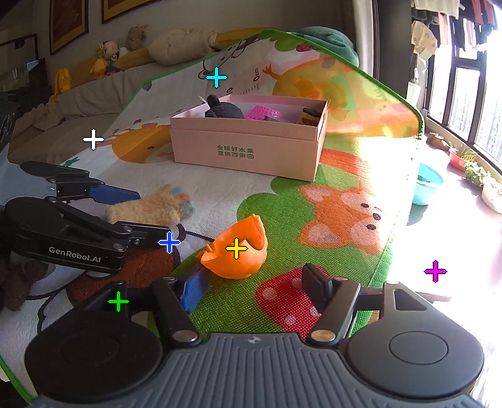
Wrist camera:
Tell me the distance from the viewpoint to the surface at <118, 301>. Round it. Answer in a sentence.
I'd say 7 centimeters.

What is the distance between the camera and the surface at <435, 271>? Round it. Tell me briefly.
75 centimeters.

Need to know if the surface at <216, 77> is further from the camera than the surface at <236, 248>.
Yes.

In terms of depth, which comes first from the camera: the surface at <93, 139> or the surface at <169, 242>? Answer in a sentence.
The surface at <169, 242> sits closer.

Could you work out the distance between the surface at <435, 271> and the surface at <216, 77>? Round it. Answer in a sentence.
My estimate is 114 centimeters.

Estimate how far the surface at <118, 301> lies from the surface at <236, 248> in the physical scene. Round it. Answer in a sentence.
I get 7 centimeters.

